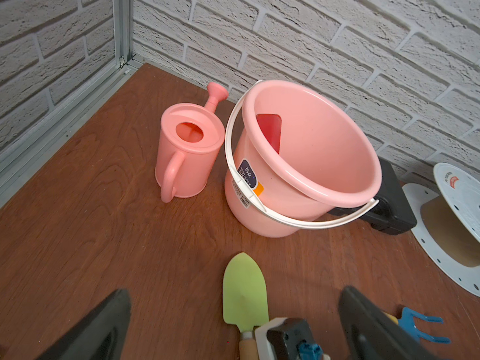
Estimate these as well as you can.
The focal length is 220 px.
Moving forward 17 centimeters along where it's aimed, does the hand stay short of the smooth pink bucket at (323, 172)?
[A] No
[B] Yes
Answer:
[B]
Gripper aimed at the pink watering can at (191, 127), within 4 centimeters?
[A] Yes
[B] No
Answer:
[B]
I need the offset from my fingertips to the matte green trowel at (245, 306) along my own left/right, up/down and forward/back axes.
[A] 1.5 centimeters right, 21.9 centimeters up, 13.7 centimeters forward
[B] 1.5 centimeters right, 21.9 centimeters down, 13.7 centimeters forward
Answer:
[B]
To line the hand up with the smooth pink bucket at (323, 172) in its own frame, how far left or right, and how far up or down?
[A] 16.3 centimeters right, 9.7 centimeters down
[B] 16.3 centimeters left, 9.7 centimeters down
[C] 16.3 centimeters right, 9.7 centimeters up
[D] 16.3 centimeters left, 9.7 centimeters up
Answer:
[A]
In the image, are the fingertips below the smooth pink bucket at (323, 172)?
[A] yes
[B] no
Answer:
[A]
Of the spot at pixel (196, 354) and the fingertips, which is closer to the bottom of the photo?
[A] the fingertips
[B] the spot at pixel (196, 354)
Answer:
[B]
